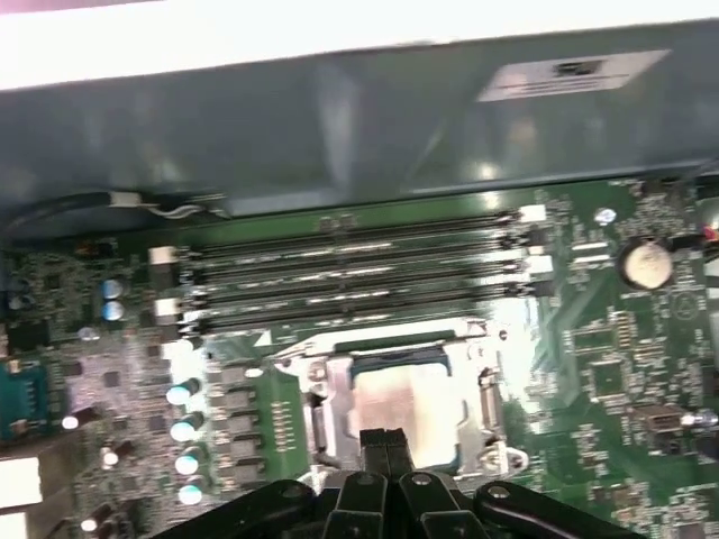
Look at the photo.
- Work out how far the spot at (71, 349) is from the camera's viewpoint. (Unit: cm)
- 18.8 centimetres
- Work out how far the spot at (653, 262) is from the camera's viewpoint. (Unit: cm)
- 19.1 centimetres
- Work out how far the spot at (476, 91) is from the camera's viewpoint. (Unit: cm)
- 8.7 centimetres
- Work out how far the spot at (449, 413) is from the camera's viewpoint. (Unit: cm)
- 18.5 centimetres
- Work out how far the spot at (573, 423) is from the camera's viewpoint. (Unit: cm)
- 19.5 centimetres
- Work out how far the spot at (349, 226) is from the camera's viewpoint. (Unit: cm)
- 19.1 centimetres
